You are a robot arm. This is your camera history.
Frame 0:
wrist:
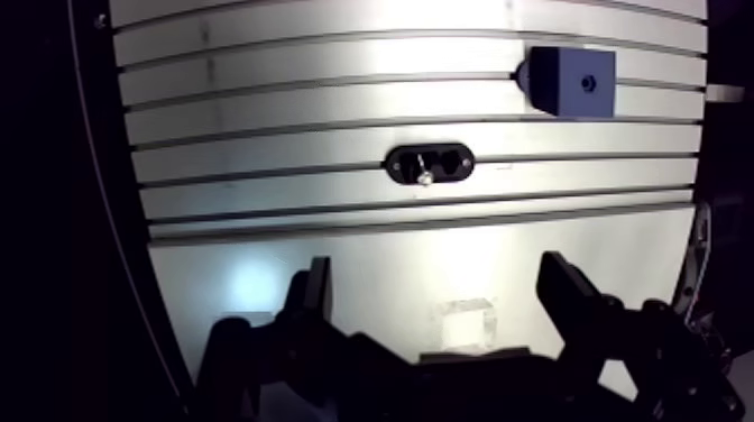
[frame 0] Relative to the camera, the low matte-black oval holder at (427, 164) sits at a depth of 48.1 cm.
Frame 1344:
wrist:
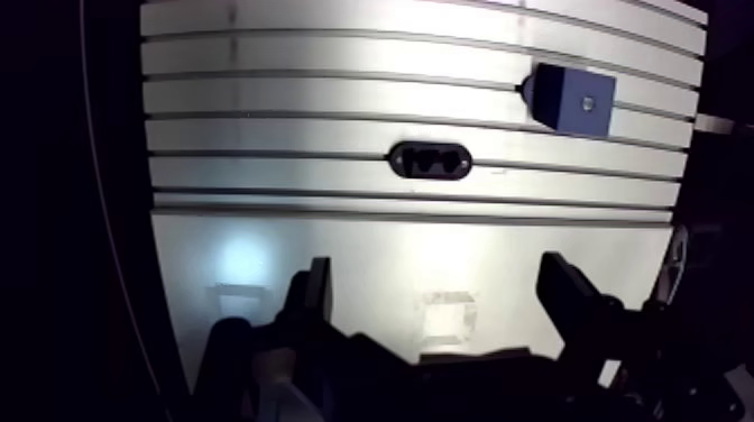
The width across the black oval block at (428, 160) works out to 4.6 cm.
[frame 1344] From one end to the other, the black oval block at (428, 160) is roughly 11.0 cm.
